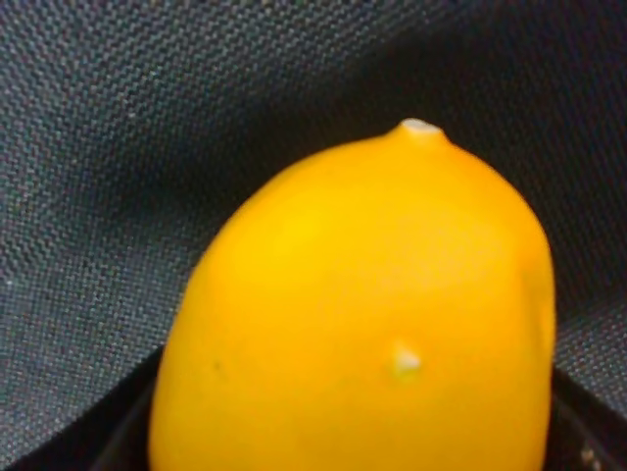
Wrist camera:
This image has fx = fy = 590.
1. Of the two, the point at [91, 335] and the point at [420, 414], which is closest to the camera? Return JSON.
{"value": "point at [420, 414]"}
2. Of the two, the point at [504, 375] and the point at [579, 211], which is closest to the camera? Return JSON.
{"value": "point at [504, 375]"}
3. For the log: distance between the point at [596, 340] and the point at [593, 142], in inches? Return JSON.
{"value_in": 1.8}
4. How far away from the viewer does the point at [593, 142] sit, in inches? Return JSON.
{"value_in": 5.1}
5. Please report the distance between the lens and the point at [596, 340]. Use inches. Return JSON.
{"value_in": 5.6}
